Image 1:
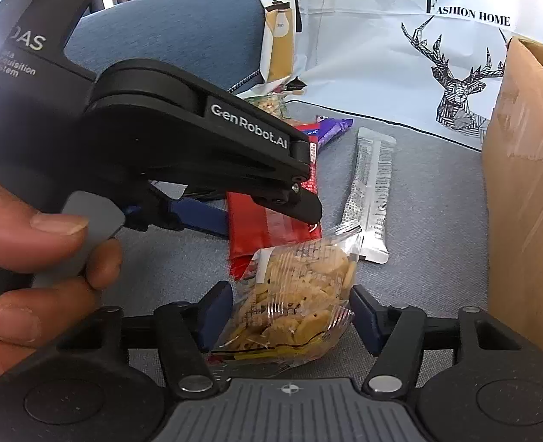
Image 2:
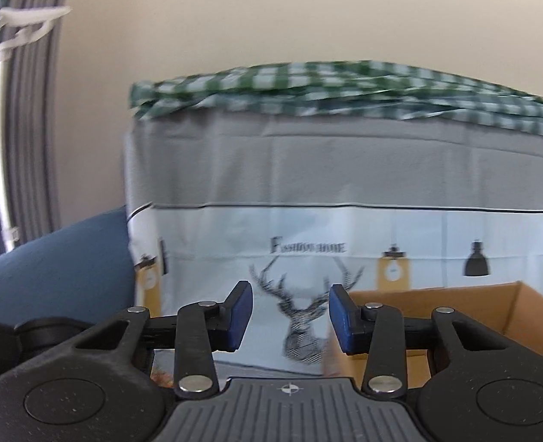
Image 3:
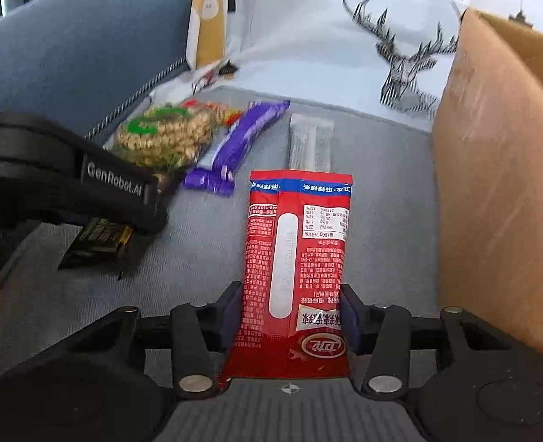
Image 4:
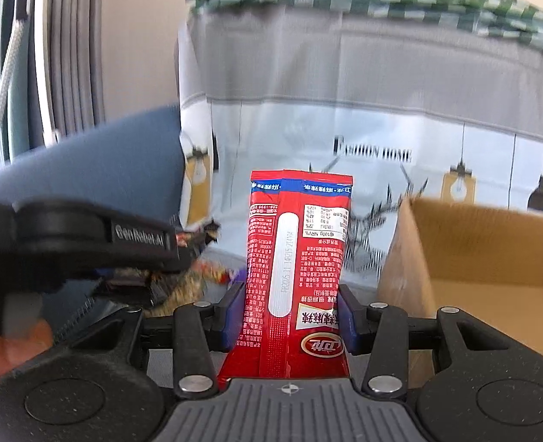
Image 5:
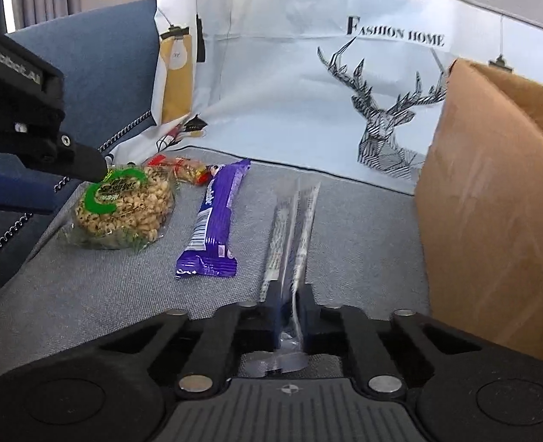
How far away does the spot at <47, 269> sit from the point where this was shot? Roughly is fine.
The spot at <47, 269> sits about 20cm away.

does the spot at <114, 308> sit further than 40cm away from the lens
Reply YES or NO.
NO

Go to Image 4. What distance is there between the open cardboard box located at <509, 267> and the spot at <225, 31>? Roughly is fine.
Somewhere around 57cm.

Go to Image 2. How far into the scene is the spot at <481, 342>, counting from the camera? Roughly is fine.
The camera is 7cm from the spot at <481, 342>.

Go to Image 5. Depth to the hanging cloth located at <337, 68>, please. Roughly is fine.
I'd say 35cm.

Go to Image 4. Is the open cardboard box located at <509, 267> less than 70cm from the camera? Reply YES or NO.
YES

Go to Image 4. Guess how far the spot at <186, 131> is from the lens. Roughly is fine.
46cm, roughly.

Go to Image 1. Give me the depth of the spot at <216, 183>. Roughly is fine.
I'd say 13cm.

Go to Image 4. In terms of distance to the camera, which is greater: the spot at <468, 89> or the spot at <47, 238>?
Looks like the spot at <468, 89>.

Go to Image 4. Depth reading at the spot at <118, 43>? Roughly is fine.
It's 73cm away.

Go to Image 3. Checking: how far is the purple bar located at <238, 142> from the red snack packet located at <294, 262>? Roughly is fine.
Around 13cm, point to point.

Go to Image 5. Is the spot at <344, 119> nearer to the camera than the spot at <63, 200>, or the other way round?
The spot at <63, 200> is closest.

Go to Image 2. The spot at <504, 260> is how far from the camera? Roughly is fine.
Estimated at 49cm.

